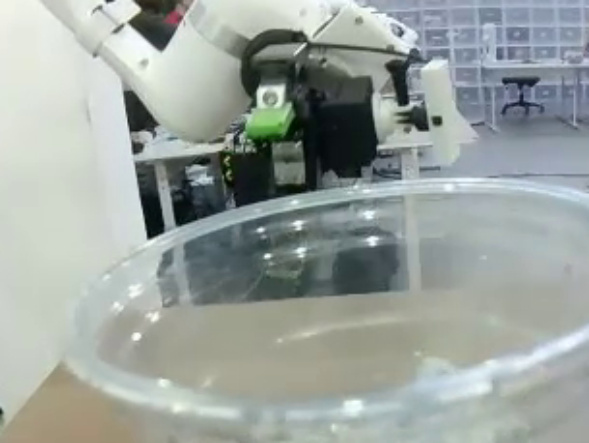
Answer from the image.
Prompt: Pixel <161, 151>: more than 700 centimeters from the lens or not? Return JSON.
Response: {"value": false}

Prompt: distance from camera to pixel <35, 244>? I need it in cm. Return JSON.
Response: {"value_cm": 189.8}

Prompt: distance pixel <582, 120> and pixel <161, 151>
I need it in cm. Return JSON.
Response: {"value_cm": 413.1}

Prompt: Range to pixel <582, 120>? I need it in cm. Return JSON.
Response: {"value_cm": 577.8}

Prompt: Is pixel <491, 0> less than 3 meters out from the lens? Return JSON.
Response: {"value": false}

